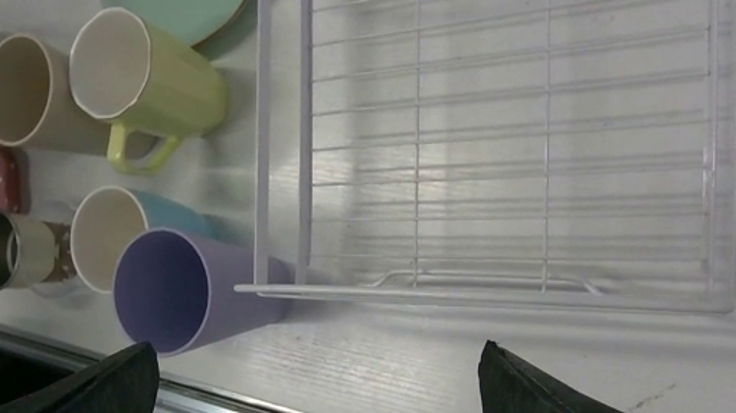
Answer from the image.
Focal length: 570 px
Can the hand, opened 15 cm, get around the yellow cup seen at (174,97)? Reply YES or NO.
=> YES
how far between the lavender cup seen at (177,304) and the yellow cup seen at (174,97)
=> around 16.0 cm
